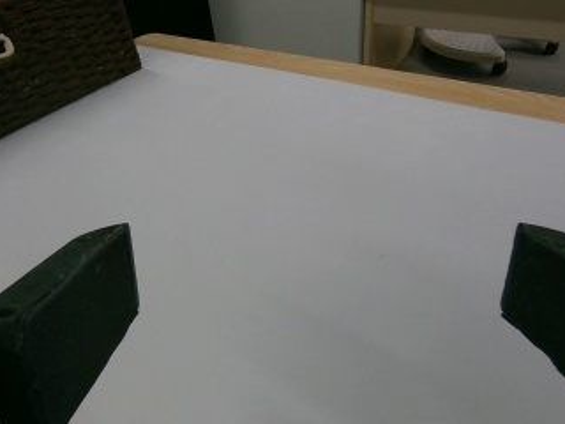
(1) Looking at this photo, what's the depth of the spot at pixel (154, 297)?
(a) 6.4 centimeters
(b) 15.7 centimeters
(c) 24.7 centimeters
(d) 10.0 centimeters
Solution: (c) 24.7 centimeters
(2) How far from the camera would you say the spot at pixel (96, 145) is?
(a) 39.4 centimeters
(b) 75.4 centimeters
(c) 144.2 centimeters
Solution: (a) 39.4 centimeters
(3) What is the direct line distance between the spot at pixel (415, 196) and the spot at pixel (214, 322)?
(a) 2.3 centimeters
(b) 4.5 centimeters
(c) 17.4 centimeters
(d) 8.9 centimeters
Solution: (c) 17.4 centimeters
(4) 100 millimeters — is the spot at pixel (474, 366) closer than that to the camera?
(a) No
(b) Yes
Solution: (a) No
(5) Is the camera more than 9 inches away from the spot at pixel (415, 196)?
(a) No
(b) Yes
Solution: (b) Yes
